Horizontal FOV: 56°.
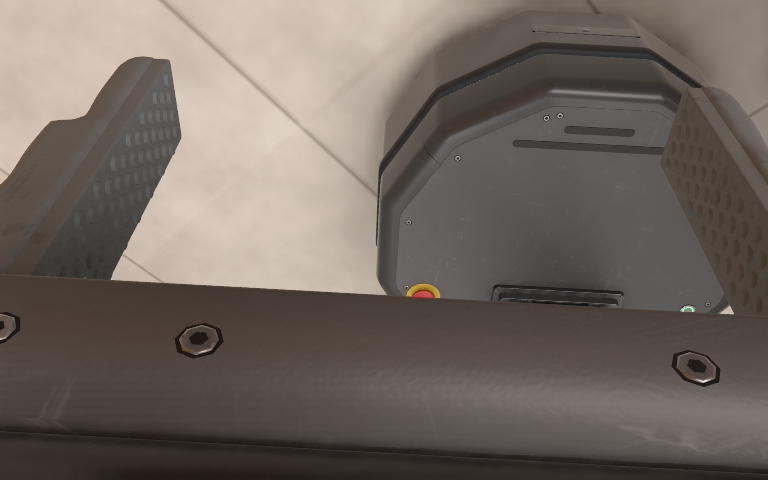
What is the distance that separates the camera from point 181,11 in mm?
1038

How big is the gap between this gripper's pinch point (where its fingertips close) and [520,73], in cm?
73.2

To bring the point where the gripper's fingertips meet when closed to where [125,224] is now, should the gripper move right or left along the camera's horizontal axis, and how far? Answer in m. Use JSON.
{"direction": "left", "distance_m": 0.057}

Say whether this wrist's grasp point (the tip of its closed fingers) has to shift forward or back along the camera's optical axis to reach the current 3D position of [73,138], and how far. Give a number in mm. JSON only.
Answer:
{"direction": "back", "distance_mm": 36}

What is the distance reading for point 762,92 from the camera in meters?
1.080

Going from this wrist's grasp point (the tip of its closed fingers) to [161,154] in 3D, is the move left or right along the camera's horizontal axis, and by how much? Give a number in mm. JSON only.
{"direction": "left", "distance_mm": 56}

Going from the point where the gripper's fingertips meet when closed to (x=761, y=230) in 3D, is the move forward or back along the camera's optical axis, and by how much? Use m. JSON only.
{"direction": "back", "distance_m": 0.042}

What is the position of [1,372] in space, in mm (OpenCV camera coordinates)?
(-37, 13, 68)

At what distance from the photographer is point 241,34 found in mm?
1056

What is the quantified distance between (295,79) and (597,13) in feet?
1.485

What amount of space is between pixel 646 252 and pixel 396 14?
1.577 ft

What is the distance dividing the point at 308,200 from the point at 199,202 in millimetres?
192

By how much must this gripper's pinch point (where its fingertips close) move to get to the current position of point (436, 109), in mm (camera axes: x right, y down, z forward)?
(57, -135, 738)

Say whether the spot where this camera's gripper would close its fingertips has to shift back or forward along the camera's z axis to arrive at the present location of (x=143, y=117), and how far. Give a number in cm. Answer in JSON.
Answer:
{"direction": "back", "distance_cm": 2.2}

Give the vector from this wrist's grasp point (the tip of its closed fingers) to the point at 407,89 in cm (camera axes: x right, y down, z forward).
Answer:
(2.7, -20.3, 93.9)

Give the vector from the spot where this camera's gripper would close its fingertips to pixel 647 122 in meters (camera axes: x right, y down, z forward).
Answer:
(0.297, -0.108, 0.669)

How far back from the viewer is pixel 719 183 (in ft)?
0.440

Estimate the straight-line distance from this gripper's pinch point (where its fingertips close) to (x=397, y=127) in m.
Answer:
0.867

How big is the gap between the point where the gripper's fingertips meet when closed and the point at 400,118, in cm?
87.8

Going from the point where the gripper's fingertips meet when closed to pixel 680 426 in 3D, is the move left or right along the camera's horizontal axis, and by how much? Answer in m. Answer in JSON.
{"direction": "right", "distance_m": 0.019}
